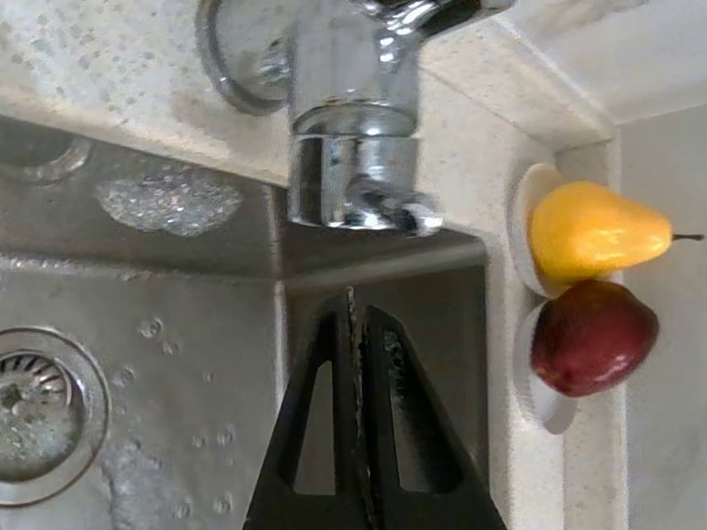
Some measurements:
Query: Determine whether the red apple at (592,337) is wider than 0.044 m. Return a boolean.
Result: true
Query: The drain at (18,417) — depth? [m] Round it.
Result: 0.41 m
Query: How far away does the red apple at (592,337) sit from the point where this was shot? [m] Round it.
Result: 0.43 m
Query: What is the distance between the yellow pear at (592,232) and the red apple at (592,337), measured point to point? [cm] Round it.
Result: 8 cm
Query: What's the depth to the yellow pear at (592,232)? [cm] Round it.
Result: 45 cm
